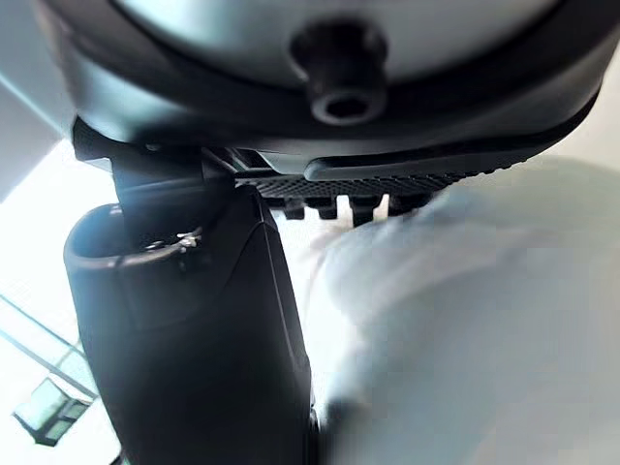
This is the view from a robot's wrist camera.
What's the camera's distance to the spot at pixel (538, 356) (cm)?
It's 8.2 centimeters away.

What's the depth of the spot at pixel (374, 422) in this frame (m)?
0.102 meters from the camera.

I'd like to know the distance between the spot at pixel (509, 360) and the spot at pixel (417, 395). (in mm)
About 31 millimeters, straight-line.

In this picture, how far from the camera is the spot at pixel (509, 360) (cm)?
8.6 centimeters, roughly.

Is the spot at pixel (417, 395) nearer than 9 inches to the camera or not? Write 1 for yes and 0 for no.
1

